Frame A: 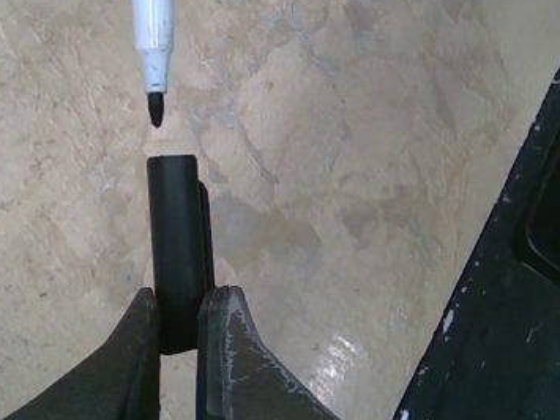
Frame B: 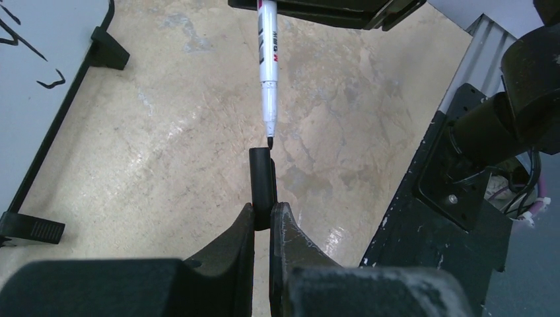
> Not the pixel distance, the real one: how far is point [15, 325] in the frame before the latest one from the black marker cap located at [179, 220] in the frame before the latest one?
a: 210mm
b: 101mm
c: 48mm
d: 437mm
b
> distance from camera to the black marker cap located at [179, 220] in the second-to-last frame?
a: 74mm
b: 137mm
b
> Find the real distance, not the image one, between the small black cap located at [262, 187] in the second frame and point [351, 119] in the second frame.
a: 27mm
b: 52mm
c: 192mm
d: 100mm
c
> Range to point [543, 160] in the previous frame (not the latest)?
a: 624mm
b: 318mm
b
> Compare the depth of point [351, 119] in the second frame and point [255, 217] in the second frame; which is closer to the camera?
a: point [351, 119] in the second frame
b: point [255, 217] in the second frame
b
